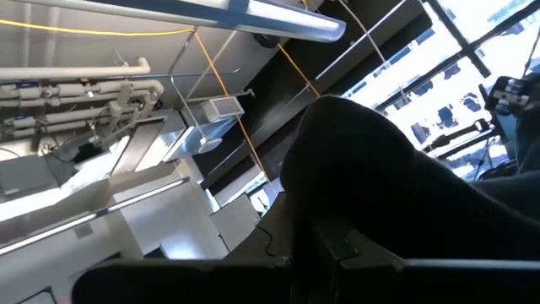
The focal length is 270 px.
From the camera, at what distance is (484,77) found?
108.94 inches

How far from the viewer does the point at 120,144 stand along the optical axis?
2903 mm

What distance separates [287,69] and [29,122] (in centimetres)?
282.8

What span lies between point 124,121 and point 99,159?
0.460 meters

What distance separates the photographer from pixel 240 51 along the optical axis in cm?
331.6

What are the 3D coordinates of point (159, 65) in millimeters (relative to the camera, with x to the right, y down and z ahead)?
(-1150, -906, 2750)

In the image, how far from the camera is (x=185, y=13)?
1.172 metres

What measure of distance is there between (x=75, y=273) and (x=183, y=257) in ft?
6.123

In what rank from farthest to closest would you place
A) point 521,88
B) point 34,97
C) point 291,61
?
point 291,61 > point 34,97 > point 521,88

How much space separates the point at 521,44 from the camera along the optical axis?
101.49 inches

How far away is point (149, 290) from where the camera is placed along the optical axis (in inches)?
1.45

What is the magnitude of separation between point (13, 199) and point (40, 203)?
31.0 centimetres

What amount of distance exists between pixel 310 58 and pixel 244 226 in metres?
2.859

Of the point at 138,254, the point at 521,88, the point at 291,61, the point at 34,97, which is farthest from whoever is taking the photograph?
the point at 138,254

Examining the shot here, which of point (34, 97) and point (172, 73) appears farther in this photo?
point (172, 73)

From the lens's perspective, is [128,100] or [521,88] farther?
[128,100]

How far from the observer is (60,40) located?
1.901 m

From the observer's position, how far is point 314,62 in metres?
3.549

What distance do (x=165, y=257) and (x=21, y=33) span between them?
13.083 ft

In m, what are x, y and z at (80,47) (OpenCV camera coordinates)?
(-1.453, -0.811, 2.043)

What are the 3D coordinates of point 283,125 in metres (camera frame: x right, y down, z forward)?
(0.154, -0.438, 4.055)

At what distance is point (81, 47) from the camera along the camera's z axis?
2.048 metres

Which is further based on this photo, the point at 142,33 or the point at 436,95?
the point at 436,95
